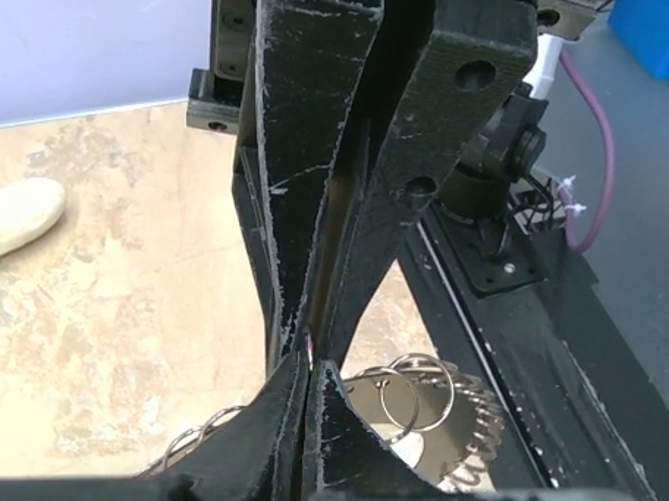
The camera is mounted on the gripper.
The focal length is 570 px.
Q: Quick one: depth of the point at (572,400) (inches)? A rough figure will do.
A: 17
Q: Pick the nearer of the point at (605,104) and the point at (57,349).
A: point at (57,349)
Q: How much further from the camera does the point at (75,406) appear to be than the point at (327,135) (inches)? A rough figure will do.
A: 12
